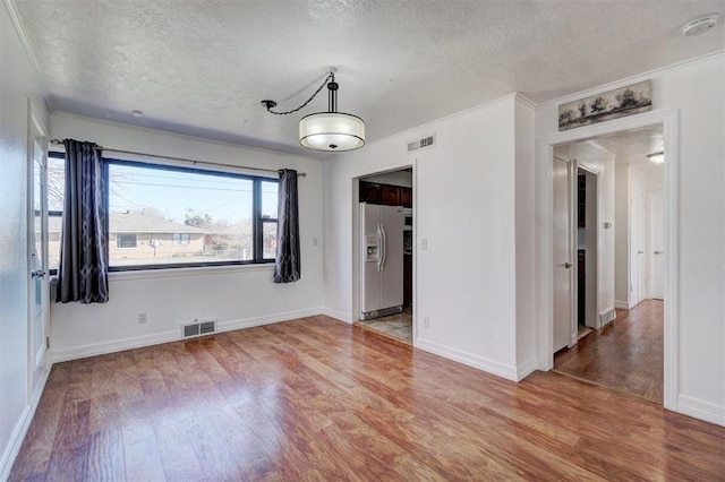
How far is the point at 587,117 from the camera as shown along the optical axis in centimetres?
287

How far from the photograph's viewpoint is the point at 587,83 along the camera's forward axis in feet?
8.94

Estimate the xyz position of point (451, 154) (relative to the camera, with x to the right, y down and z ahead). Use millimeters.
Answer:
(934, -910, 3500)

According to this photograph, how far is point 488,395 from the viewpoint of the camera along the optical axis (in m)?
2.71

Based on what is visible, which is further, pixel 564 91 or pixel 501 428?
pixel 564 91

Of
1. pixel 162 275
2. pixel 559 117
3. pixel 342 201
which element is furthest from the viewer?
pixel 342 201

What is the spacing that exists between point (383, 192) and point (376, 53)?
340cm

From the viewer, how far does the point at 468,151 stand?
335cm

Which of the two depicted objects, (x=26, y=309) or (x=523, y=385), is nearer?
(x=26, y=309)

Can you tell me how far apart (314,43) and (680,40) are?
92.7 inches

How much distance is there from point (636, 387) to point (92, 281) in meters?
5.23

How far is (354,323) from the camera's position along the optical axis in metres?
4.94

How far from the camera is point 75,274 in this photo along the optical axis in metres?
3.36

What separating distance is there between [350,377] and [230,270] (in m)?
2.41

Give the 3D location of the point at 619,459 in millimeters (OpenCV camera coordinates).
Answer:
(1487, 1270, 1931)

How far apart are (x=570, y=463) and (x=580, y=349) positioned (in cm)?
231

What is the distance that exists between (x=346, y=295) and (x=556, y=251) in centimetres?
288

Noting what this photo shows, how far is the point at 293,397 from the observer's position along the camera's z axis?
107 inches

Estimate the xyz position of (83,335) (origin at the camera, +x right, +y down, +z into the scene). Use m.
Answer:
(-2.99, 1.01, 3.57)

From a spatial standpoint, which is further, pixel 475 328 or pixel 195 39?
pixel 475 328

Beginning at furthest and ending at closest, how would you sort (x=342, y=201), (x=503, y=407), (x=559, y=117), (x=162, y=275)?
(x=342, y=201) > (x=162, y=275) > (x=559, y=117) > (x=503, y=407)

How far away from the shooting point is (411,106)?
10.7ft

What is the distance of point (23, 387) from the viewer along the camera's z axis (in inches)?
86.7
